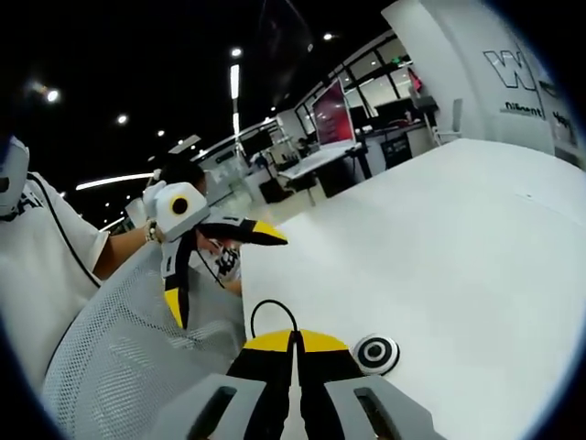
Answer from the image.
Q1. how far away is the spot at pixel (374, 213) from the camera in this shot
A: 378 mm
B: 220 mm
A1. A

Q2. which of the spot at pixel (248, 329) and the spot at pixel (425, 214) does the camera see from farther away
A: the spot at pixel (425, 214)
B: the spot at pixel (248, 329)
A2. A

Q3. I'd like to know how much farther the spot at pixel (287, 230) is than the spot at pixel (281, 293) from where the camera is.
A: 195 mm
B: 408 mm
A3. A

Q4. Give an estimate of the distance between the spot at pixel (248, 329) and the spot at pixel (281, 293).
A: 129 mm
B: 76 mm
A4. B

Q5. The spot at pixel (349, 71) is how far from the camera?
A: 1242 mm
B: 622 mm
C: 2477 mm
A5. C

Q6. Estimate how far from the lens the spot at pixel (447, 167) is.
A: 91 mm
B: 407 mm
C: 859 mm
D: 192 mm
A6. B

